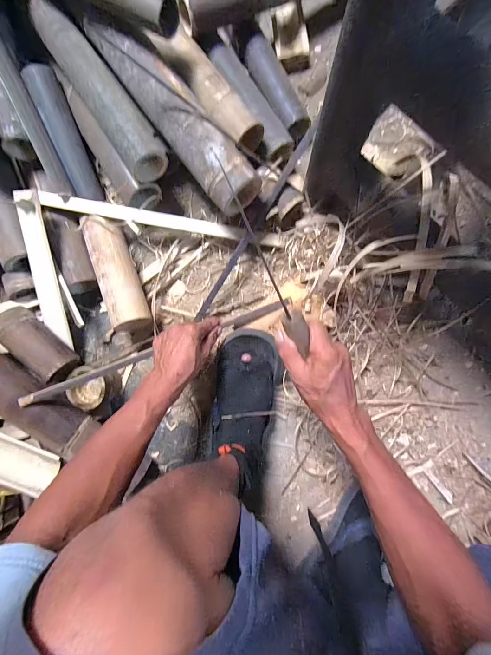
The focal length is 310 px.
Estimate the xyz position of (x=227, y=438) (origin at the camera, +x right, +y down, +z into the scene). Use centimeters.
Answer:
(-3.2, 19.6, 53.9)

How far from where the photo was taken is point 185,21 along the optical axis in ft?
1.787

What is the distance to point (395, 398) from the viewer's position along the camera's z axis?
0.581 m

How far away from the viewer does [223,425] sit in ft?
1.797

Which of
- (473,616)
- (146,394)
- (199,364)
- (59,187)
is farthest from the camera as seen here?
(59,187)

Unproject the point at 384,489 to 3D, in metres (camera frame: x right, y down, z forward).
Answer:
(0.153, 0.179, 0.337)

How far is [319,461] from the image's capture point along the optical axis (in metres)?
0.582

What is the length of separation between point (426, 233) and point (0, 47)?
30.68 inches

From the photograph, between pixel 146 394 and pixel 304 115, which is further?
pixel 304 115

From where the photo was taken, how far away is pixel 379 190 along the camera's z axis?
18.87 inches

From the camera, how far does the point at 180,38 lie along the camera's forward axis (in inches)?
20.47

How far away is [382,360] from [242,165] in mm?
430

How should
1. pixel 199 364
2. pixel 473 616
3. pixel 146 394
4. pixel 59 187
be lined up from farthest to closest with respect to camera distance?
pixel 59 187 > pixel 199 364 > pixel 146 394 > pixel 473 616

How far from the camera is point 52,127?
568mm

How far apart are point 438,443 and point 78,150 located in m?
0.893

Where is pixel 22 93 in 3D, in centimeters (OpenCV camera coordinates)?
(-39.8, -41.7, 54.5)

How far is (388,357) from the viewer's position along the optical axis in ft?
1.909

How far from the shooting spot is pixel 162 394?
1.407 ft

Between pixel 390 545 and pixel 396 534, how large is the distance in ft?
0.048

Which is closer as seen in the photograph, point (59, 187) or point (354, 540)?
point (354, 540)

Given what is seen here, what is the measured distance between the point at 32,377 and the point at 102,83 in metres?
0.508

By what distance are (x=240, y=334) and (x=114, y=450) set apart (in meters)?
0.270

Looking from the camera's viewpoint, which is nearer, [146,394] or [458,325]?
[146,394]
